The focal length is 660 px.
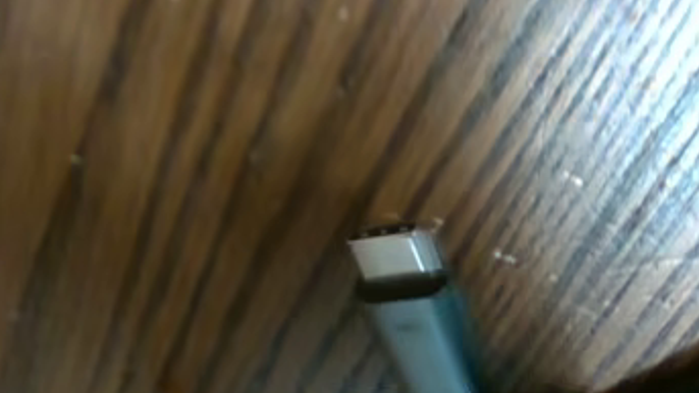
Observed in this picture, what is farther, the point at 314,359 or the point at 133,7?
the point at 314,359

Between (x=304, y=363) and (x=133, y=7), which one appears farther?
(x=304, y=363)

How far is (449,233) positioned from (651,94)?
0.03m

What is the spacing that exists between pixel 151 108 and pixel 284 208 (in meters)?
0.02

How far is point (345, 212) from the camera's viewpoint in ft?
0.26

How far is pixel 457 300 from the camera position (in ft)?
0.28

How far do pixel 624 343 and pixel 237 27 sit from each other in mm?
64

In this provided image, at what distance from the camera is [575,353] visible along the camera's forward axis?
0.09m

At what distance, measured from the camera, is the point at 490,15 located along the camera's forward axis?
0.07m

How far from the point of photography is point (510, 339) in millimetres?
87

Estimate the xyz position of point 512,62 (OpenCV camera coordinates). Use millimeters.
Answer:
(17, -14, 70)

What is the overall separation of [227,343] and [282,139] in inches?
1.17

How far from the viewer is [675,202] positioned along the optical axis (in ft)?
0.25

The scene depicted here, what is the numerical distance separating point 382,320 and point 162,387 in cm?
3.2

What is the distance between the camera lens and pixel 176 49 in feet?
0.23

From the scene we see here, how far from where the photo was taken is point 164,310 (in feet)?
0.28

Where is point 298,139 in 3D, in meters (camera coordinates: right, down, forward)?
(-0.005, -0.006, 0.074)

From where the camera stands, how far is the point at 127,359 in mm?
89

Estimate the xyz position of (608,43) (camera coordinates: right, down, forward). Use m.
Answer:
(0.027, -0.016, 0.069)
